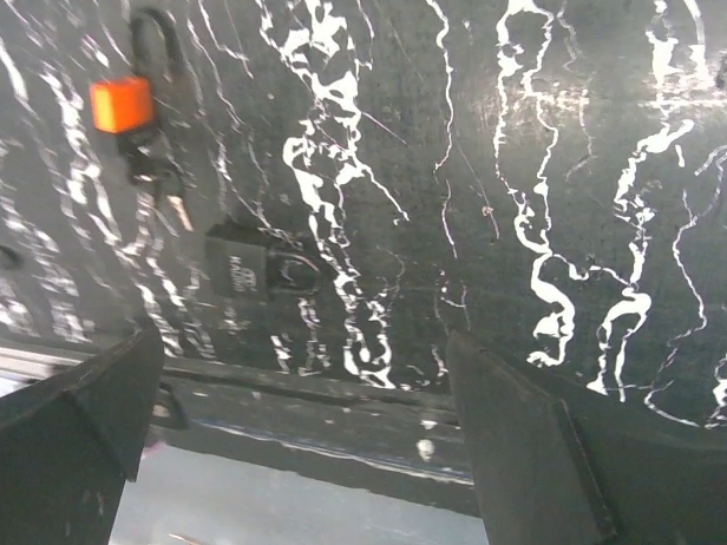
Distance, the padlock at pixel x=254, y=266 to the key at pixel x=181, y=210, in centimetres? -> ~8.0 centimetres
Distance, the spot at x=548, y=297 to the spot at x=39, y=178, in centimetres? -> ~41.7 centimetres
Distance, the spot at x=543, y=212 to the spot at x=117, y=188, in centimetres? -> ~31.6 centimetres
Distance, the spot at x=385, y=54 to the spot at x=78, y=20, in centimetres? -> ~21.1 centimetres
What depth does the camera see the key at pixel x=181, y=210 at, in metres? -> ~0.384 metres
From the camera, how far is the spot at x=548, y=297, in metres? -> ~0.331 metres
